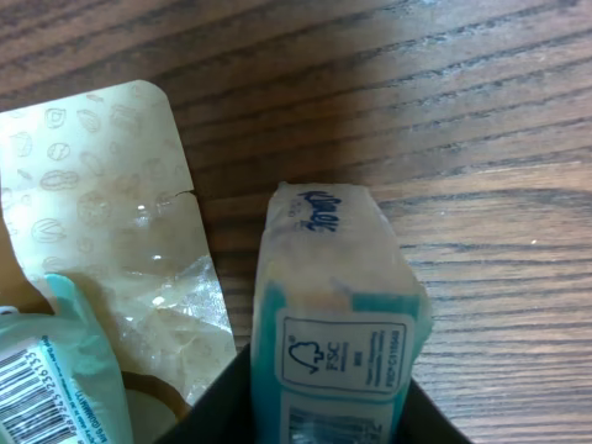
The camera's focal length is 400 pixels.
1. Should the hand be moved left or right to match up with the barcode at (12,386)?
Left.
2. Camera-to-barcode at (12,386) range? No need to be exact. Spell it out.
Nine centimetres.
